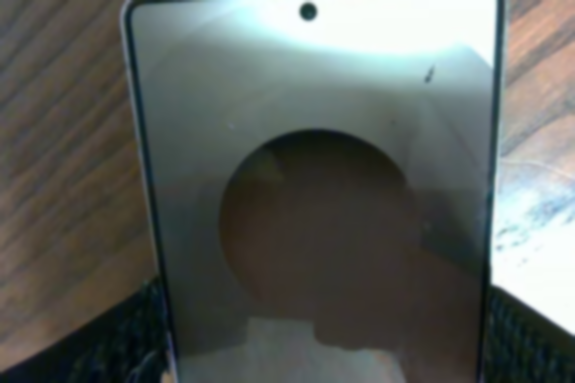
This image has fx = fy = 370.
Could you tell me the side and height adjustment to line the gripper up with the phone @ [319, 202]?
Left 0.1 centimeters; up 3.4 centimeters
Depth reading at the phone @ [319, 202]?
7.8 centimeters
